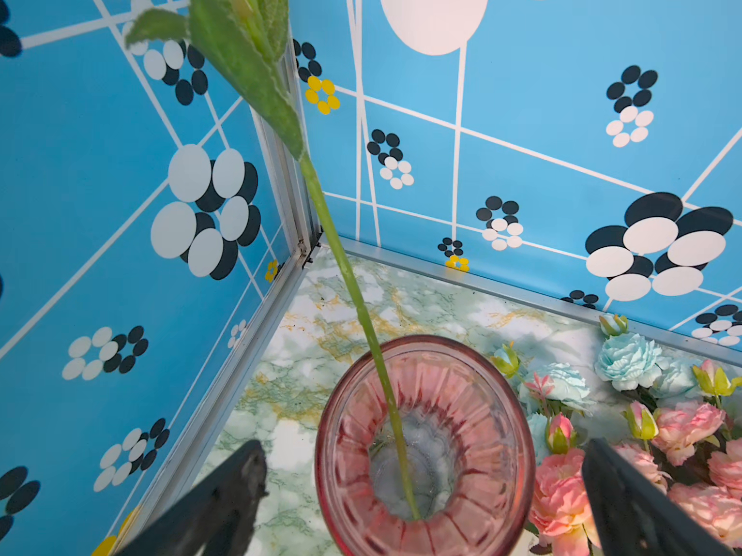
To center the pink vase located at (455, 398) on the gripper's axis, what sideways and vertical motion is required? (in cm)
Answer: right 2.2 centimeters and down 5.7 centimeters
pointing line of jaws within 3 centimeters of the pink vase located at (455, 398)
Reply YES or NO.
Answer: NO
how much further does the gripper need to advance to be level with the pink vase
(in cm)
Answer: roughly 7.4 centimeters
